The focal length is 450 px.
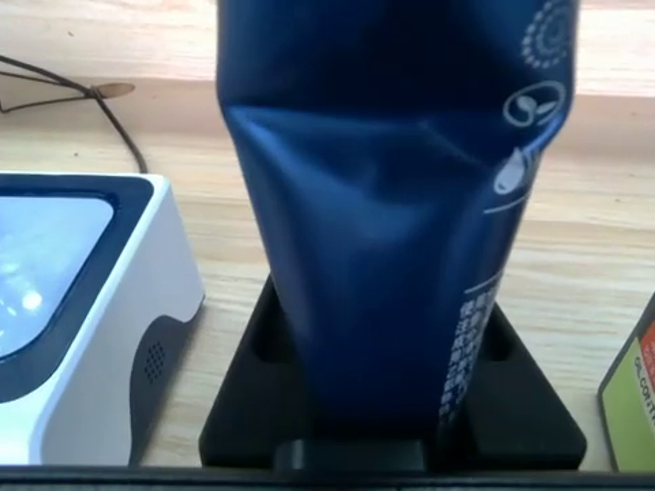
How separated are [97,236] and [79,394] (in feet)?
0.17

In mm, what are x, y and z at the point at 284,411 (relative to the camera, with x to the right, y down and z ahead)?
(-7, 27, 72)

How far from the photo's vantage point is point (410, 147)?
4.7 cm

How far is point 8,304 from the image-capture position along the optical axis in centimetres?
12.9

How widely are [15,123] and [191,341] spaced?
0.32m

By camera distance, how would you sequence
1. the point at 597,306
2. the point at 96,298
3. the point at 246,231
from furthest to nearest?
the point at 246,231 → the point at 597,306 → the point at 96,298

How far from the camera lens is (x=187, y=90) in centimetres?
42.1

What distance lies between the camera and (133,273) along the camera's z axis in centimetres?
14.3

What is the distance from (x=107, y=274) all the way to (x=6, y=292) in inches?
1.14

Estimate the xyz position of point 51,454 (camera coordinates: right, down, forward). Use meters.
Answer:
(-0.066, 0.050, 0.107)

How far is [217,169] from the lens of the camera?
0.31m

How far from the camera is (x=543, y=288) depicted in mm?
213

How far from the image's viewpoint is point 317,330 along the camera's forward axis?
61mm

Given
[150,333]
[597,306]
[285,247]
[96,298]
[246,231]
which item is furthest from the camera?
[246,231]

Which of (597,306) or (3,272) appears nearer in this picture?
(3,272)

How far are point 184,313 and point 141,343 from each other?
0.04m

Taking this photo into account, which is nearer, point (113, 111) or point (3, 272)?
point (3, 272)

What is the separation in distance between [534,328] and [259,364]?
0.16 metres

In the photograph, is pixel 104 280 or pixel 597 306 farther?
pixel 597 306

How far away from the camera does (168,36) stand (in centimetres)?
42.8

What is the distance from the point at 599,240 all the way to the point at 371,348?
22.8cm

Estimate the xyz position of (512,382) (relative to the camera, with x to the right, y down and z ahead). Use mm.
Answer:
(31, 23, 75)

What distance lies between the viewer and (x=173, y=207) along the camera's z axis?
0.560ft
